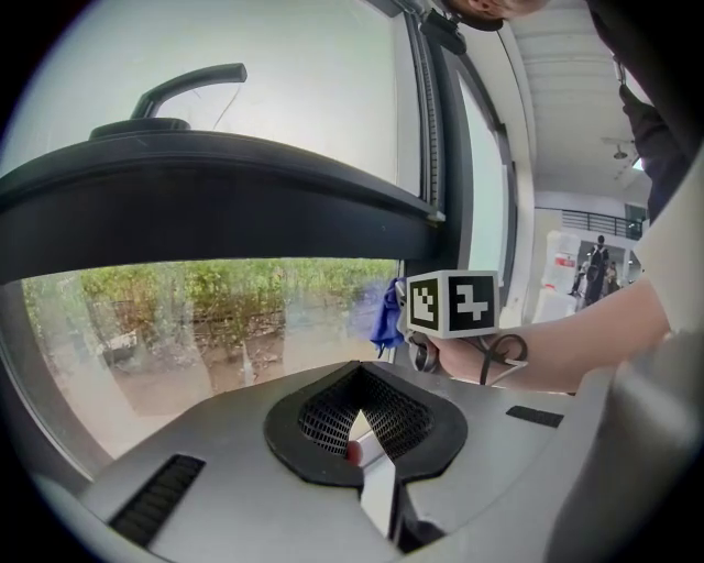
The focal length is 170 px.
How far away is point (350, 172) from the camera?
0.494 feet

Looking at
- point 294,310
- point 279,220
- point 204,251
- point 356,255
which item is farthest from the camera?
point 294,310

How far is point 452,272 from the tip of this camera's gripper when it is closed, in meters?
0.102

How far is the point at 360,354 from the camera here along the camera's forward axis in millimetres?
380

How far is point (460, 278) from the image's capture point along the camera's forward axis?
0.446ft

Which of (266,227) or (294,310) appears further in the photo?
(294,310)

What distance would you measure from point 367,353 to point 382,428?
0.331 metres

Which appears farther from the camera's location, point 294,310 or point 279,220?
point 294,310

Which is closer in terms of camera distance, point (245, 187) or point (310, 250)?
point (245, 187)

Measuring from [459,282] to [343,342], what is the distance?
0.273 meters

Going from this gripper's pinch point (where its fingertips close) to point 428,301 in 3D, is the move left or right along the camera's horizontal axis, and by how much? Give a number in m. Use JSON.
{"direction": "right", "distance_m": 0.063}

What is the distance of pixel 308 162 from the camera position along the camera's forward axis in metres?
0.125

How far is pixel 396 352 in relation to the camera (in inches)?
15.83

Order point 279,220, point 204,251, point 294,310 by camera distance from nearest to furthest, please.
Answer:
point 204,251 < point 279,220 < point 294,310

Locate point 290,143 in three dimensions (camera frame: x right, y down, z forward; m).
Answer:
(-0.083, -0.171, 0.167)

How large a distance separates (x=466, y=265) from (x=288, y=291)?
327 millimetres

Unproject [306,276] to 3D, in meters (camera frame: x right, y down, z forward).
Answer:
(-0.080, -0.004, 0.259)

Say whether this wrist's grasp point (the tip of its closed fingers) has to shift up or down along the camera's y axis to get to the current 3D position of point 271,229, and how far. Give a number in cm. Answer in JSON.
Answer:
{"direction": "up", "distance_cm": 9.5}

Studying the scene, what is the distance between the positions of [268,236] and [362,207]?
0.345ft

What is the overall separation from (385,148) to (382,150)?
0.011m

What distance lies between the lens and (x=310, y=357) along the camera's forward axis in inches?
11.81

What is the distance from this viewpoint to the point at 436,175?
9.45 inches

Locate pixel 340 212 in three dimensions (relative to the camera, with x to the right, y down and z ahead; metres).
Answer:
(-0.017, -0.068, 0.164)

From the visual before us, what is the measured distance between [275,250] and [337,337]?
243 mm

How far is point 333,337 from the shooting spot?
12.68 inches

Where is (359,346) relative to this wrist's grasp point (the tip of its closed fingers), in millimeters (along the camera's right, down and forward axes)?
(-2, 106, 261)

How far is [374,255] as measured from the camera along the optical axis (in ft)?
0.669
